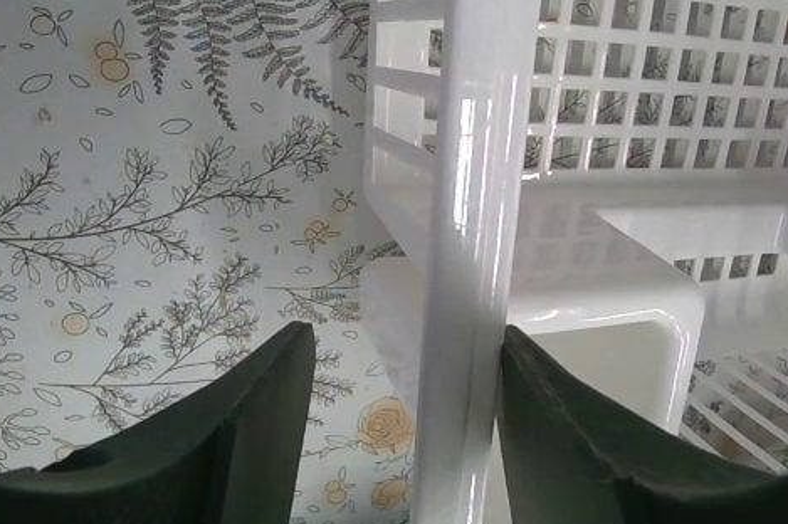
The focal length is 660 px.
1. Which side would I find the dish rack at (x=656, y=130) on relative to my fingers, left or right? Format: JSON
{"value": "right"}
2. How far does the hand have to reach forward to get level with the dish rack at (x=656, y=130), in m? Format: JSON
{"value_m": 0.149}
